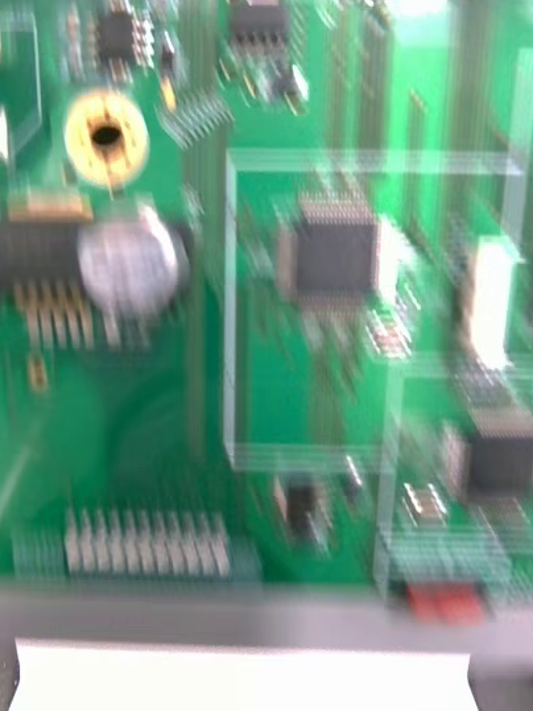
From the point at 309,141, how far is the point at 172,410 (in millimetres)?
36

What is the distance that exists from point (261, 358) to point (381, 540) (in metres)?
0.029

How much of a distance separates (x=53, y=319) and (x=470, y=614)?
64 mm

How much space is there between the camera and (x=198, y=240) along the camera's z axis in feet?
0.200

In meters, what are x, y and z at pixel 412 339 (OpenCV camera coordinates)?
(0.018, -0.002, 0.063)

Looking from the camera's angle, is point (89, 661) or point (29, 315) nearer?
point (29, 315)

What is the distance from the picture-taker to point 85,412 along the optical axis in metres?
0.065

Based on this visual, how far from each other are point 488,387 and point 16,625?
0.072 meters

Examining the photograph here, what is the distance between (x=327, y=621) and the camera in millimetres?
70

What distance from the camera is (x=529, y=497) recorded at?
0.218ft

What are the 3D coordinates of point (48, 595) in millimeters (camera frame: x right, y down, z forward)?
(-30, 33, 70)

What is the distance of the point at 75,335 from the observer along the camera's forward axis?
6.3 centimetres

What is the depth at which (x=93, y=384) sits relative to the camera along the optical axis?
64mm

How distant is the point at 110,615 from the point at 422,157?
0.071 m

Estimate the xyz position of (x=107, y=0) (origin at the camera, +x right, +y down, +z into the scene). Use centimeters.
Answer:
(-1.7, -3.9, 5.7)

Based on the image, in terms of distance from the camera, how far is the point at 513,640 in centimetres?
7.1

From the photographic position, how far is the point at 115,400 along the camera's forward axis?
64 millimetres

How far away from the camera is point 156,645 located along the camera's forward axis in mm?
71

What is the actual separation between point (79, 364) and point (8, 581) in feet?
0.109

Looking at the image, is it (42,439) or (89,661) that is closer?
(42,439)
